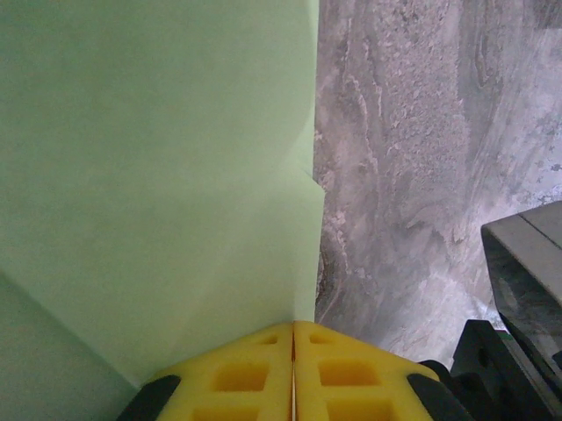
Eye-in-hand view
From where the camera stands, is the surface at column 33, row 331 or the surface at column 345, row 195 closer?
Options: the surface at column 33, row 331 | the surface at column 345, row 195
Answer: the surface at column 33, row 331
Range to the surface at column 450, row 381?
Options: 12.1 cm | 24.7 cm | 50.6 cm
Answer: 12.1 cm
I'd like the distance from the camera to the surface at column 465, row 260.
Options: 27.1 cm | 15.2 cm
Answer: 27.1 cm
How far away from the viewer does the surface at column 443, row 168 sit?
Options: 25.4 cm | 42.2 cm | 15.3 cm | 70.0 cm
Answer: 15.3 cm
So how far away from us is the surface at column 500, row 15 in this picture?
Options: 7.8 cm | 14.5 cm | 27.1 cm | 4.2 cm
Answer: 14.5 cm
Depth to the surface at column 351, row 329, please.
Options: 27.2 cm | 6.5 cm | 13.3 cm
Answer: 13.3 cm
